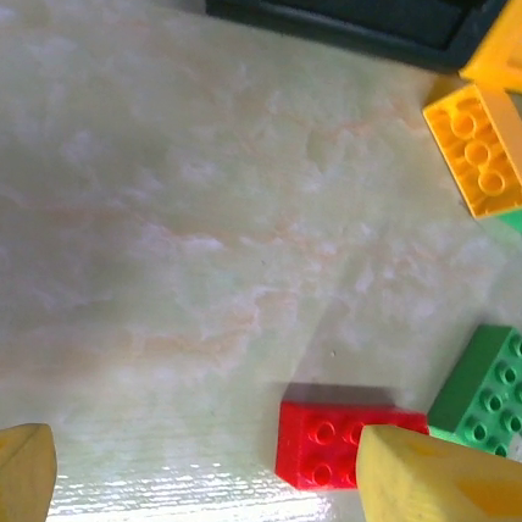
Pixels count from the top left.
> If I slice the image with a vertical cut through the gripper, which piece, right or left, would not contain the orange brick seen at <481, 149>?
left
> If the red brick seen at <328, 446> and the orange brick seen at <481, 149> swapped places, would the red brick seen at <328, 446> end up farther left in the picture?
no
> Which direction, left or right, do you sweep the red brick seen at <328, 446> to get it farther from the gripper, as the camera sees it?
right
